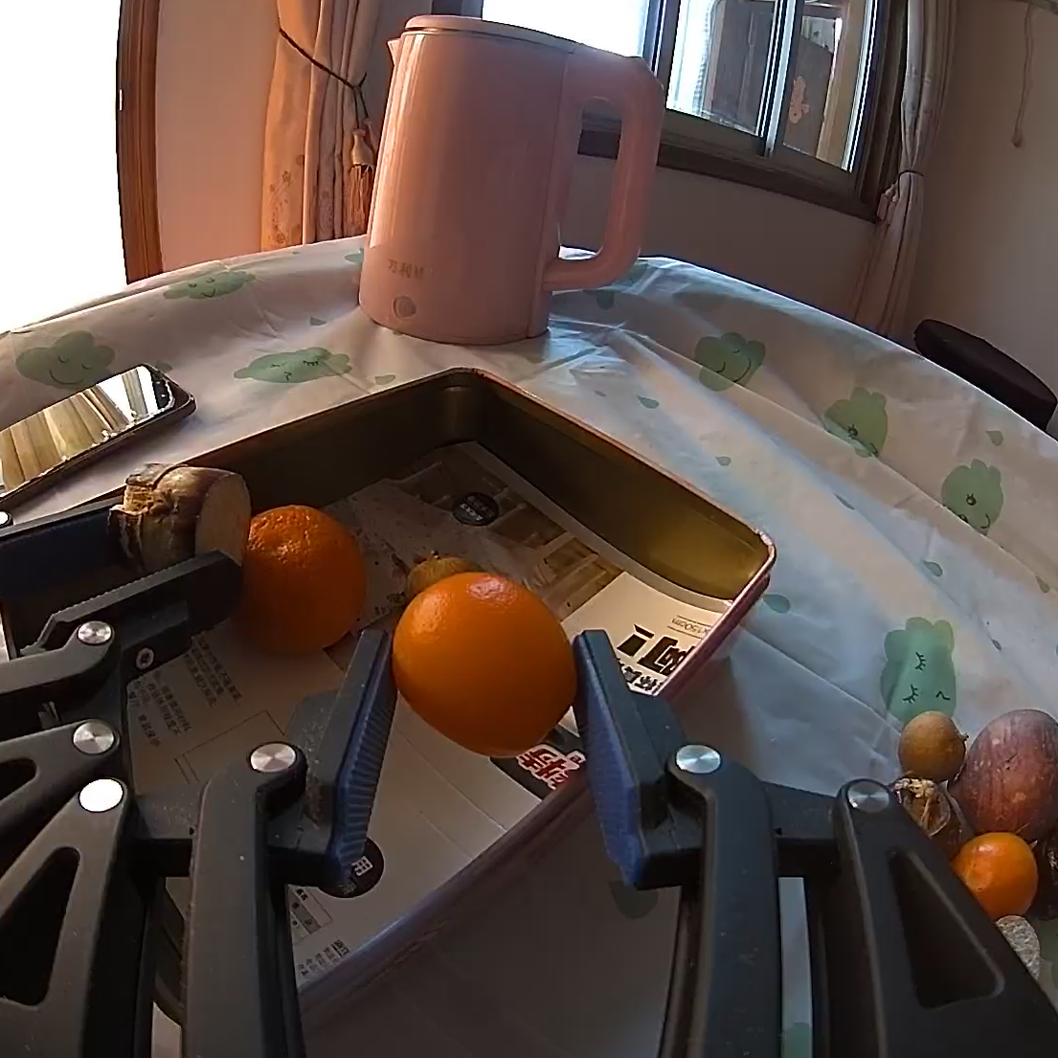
The z-distance from the camera to the small orange fruit at (484, 669) is 101 millimetres.
The small orange fruit at (484, 669) measures 36 millimetres across.
